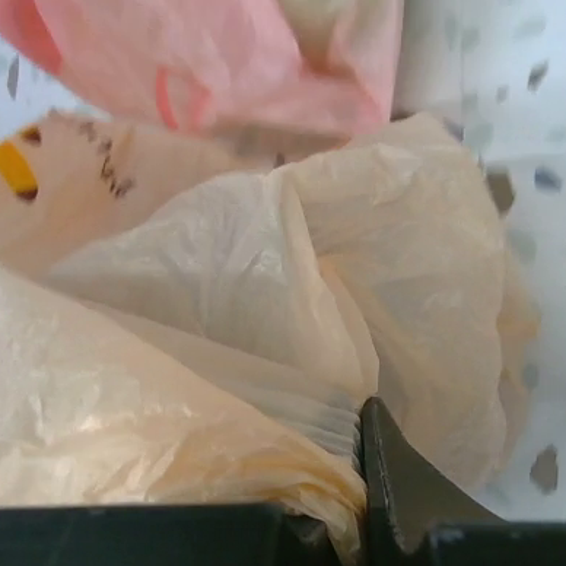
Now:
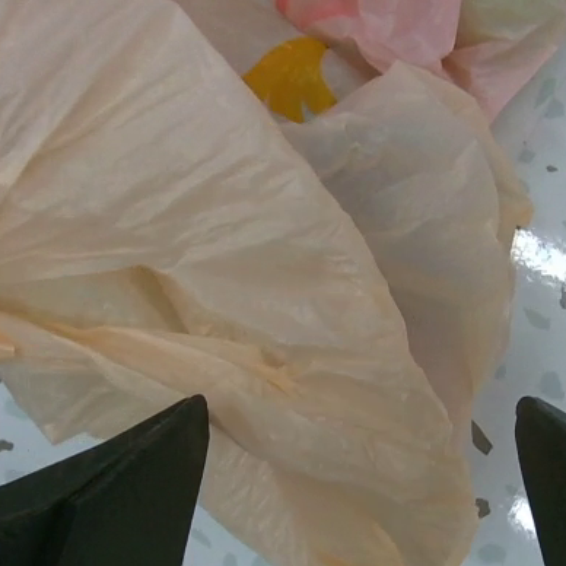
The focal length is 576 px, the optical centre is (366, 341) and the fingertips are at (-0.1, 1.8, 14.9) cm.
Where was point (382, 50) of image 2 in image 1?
[232, 99]
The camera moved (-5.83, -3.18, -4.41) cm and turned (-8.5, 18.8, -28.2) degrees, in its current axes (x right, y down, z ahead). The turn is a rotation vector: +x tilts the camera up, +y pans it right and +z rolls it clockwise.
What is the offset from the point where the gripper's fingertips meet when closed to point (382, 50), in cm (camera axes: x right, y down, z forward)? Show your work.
Match in image 1: (232, 99)
Lens distortion: small
Corrected for the turn = (232, 99) rotated by (8.5, -18.8, 28.2) degrees = (185, -134)
Disparity in x = 185 - 382 = -197 px
Pixels from centre = 185 - 366 = -181 px
Depth = (focal length · move right - pixels from centre · move ahead) / disparity = (576 · (-5.83) - (-181) · (-4.41)) / (-197) = (-3358.08 - 798.21) / (-197) = -4156.29 / (-197) = 21.1 cm
Right of the camera = (x - centre x) · depth / focal length = (382 - 366) · 21.1 / 576 = 0.6 cm
Down from the camera = (y - centre y) · depth / focal length = (50 - 341) · 21.1 / 576 = -10.7 cm
Offset = (right, down, depth) - fingertips = (0.6, -10.7, 21.1) - (-0.1, 1.8, 14.9) = (0.7, -12.5, 6.2) cm
Would closing now pinch that exact spot? no
